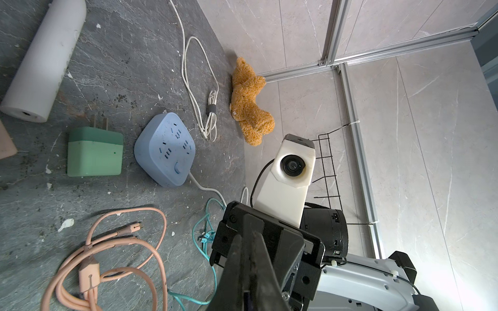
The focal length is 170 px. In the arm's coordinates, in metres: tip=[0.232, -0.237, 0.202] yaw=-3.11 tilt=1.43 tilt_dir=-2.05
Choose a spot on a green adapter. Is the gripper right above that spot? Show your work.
Green adapter: pixel (96, 145)
Spot straight below the gripper: (22, 255)
Error right in the image ≈ -0.008 m (as if seen from straight overhead; perspective puts the point's pixel right of the landing spot)
Error up in the image ≈ 0.088 m
Image right, in the arm's axes = (cos(yaw), sin(yaw)) = (cos(-3.11), sin(-3.11)) = (-1.000, -0.032)
Image up, in the arm's axes = (-sin(yaw), cos(yaw)) = (0.032, -1.000)
Move = error right × image right + error up × image up = -0.008 × (-1.000, -0.032) + 0.088 × (0.032, -1.000) = (0.011, -0.088) m
Goal = tip + move = (0.232, -0.237) + (0.011, -0.088) = (0.243, -0.325) m
Distance to move = √(0.011² + (-0.088)²) = 0.089 m
Lined up (within 0.02 m)? 0.089 ≥ 0.02, so no
